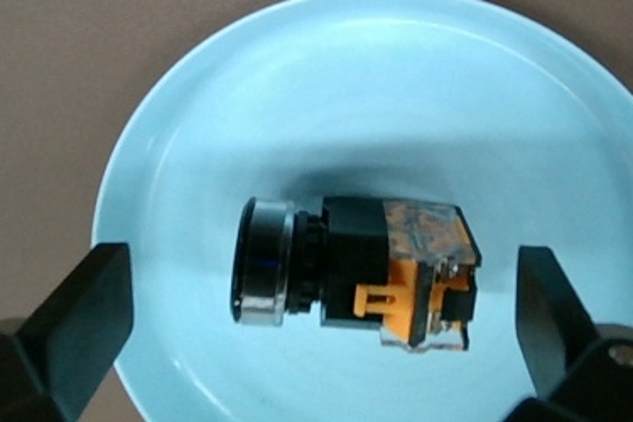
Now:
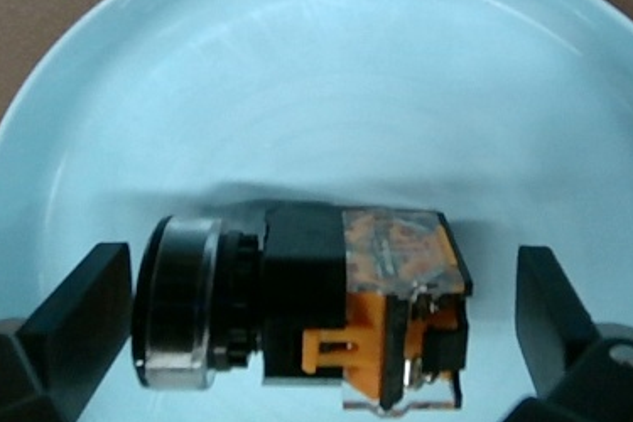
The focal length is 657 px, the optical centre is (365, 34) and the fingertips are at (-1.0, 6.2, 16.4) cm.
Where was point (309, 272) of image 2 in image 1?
[361, 243]
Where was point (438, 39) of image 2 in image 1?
[460, 72]
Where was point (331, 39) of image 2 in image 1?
[380, 69]
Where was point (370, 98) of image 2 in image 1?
[407, 114]
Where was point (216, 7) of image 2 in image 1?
[294, 40]
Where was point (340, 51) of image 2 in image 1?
[386, 77]
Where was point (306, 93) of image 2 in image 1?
[359, 108]
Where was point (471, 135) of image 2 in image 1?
[480, 143]
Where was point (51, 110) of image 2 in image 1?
[163, 113]
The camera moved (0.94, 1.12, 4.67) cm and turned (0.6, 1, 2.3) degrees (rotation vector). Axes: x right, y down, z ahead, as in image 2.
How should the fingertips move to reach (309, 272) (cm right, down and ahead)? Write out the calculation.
In image 1: (361, 243)
Lens distortion: small
With the camera's turn undone = (361, 243) rotated by (-0.6, -1, -2.3) degrees = (358, 251)
Disparity in x = 358 - 309 = 49 px
Pixels from centre = 358 - 365 = -7 px
Depth = (focal length · move right - pixels from centre · move ahead) / disparity = (657 · 0.94 - (-7) · 4.67) / 49 = (617.58 - (-32.69)) / 49 = 650.27 / 49 = 13.3 cm
Right of the camera = (x - centre x) · depth / focal length = (309 - 365) · 13.3 / 657 = -1.1 cm
Down from the camera = (y - centre y) · depth / focal length = (272 - 34) · 13.3 / 657 = 4.8 cm
From the fingertips = (right, down, depth) - fingertips = (-1.1, 4.8, 13.3) - (-1.0, 6.2, 16.4) = (-0.1, -1.4, -3.1) cm
Is that point where the fingertips would close? maybe
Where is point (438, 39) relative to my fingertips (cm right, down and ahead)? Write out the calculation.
In image 1: (460, 72)
Lens distortion: small
With the camera's turn undone = (460, 72) rotated by (-0.6, -1, -2.3) degrees = (450, 75)
Disparity in y = 75 - 39 = 36 px
Pixels from centre = 75 - 34 = 41 px
Depth = (focal length · move down - pixels from centre · move ahead) / disparity = (657 · 1.12 - 41 · 4.67) / 36 = (735.84 - 191.47) / 36 = 544.37 / 36 = 15.1 cm
Right of the camera = (x - centre x) · depth / focal length = (438 - 365) · 15.1 / 657 = 1.7 cm
Down from the camera = (y - centre y) · depth / focal length = (39 - 34) · 15.1 / 657 = 0.1 cm
From the fingertips = (right, down, depth) - fingertips = (1.7, 0.1, 15.1) - (-1.0, 6.2, 16.4) = (2.7, -6.1, -1.3) cm
Is that point where the fingertips would close? no
